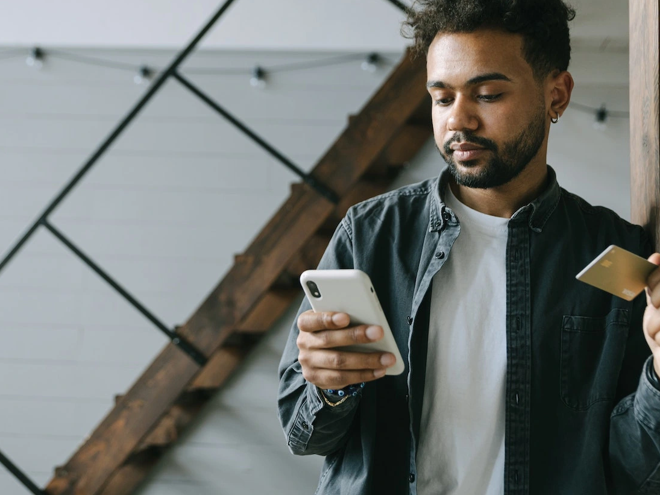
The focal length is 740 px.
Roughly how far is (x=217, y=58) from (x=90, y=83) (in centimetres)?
61

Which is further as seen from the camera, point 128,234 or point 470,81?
point 128,234

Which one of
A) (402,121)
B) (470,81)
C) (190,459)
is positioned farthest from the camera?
(190,459)

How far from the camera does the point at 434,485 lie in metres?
1.18

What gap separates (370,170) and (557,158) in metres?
0.73

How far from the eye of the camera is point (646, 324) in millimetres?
1054

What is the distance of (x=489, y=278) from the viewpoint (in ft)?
4.09

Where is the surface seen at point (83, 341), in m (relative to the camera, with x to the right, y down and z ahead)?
(-1.12, 0.43, 3.31)

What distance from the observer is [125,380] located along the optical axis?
3.30 meters

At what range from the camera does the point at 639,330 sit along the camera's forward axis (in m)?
1.22

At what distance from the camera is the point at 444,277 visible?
126cm

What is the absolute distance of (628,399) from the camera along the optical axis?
1.16 m

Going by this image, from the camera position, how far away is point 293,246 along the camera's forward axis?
2717 millimetres

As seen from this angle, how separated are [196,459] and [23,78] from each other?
6.37 feet

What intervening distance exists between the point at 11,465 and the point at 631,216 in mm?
2370

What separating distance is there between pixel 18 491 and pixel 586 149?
9.43ft

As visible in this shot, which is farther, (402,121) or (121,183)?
(121,183)

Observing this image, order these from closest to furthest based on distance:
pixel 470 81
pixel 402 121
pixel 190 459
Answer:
pixel 470 81 → pixel 402 121 → pixel 190 459

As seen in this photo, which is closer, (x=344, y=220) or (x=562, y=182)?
(x=344, y=220)

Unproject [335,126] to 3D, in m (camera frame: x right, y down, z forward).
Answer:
(0.02, -0.55, 3.35)

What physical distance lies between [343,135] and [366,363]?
1.78 metres

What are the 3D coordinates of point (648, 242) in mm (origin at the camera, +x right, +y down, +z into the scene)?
(545, -9, 1294)

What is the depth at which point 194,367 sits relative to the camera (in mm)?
2771
